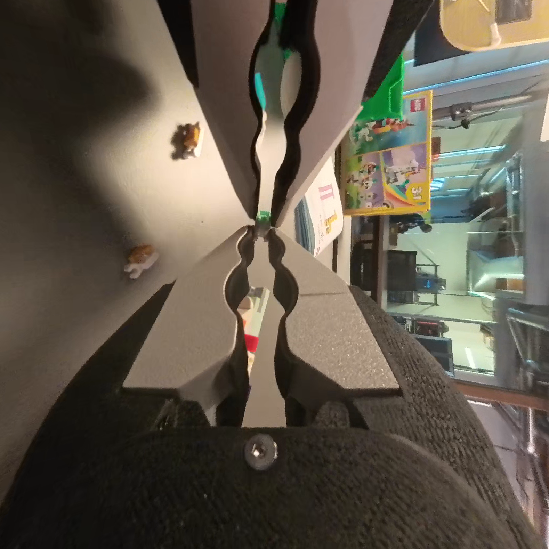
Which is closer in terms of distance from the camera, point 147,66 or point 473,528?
point 473,528

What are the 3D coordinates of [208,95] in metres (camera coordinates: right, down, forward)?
(-0.024, -0.065, 0.095)

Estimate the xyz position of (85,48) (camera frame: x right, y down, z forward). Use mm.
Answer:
(-70, -83, 94)

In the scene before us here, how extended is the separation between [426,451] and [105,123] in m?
0.142

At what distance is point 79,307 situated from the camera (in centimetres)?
10.1

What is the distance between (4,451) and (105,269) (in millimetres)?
62

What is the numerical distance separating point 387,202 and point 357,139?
0.408ft

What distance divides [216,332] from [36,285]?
6.2cm

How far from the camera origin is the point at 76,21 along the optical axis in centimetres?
9.1

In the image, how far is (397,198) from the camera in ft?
1.548

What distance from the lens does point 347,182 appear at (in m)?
0.499

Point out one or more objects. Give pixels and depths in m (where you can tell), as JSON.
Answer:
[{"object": "colourful toy box", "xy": [388, 158], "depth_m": 0.470}, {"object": "booklet", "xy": [321, 208], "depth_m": 0.344}, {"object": "green brick", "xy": [262, 216], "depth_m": 0.136}, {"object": "table", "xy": [201, 215], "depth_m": 0.159}, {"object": "green bin", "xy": [388, 86]}]

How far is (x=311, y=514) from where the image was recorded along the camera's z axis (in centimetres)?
4.6

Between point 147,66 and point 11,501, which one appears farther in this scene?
point 147,66

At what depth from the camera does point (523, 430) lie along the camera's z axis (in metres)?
4.479

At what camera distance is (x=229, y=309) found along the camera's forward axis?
0.087 metres

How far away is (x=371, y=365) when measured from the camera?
7.2 cm
